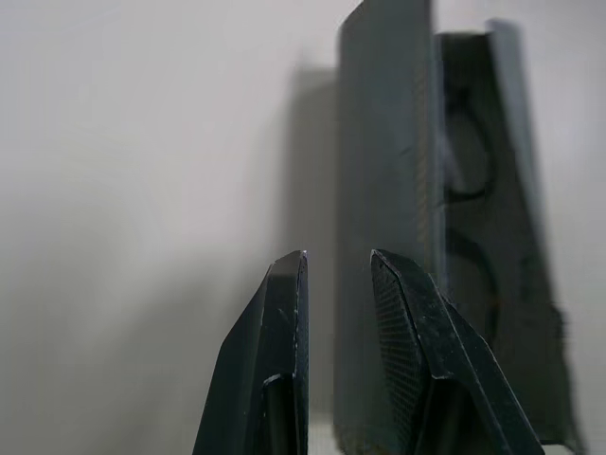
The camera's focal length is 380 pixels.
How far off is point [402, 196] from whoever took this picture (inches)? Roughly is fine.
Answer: Approximately 4in
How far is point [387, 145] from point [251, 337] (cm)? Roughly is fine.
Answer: Approximately 8cm
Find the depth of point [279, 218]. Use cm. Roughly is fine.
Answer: Approximately 16cm
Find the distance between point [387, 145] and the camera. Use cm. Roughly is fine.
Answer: Approximately 12cm
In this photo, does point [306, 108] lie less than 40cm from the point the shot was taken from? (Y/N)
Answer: Y
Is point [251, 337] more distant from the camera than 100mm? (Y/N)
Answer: N
